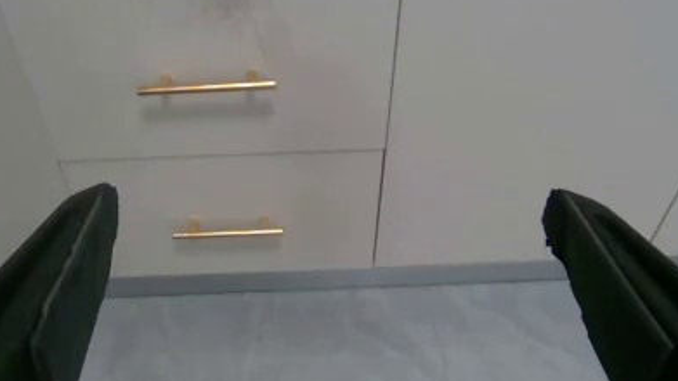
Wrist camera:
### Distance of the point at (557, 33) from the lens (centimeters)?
66.2 cm

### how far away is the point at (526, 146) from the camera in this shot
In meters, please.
0.772 m

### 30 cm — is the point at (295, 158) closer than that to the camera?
No

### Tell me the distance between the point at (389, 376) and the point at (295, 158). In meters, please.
0.336 m

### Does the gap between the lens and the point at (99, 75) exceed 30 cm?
Yes

